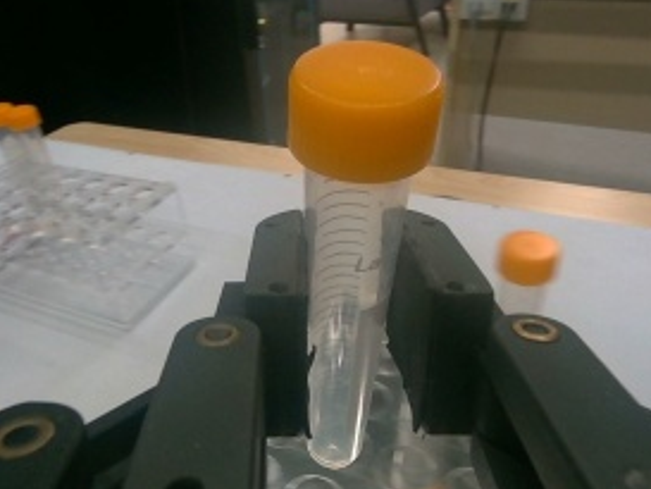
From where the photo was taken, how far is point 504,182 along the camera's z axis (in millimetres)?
534

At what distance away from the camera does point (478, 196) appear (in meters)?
0.51

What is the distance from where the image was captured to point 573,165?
2028 millimetres

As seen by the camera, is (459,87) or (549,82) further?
(459,87)

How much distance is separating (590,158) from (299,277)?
89.01 inches

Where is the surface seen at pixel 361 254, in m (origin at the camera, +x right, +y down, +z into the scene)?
(0.005, 0.001, 0.078)

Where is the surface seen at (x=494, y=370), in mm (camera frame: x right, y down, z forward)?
(24, 18, 72)

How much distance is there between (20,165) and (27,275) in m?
0.09

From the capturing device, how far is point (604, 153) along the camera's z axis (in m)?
2.09

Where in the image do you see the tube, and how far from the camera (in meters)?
[346,308], 0.086 meters

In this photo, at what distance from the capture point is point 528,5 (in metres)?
1.38

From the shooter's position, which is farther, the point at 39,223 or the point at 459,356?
the point at 39,223

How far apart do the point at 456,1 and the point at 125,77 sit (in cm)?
92.5

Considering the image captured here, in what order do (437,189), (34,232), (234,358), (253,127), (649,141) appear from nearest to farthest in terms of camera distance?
(234,358), (34,232), (437,189), (253,127), (649,141)

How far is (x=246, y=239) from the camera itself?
431 mm

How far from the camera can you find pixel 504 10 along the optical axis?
1.41 metres

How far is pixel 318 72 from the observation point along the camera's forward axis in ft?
0.21

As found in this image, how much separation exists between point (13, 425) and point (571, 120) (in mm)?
1641
